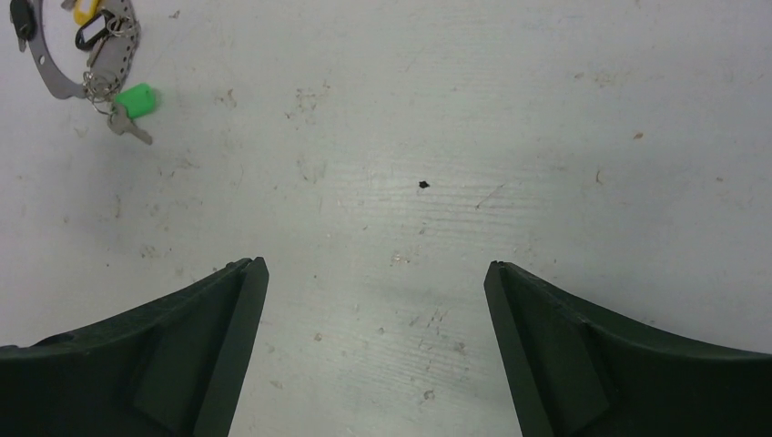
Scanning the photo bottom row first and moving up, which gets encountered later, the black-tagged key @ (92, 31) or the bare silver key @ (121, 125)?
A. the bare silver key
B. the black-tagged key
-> B.
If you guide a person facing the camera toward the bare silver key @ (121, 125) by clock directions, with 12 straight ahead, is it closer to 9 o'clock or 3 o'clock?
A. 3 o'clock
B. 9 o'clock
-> A.
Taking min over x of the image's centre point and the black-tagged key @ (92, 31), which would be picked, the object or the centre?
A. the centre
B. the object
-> B.
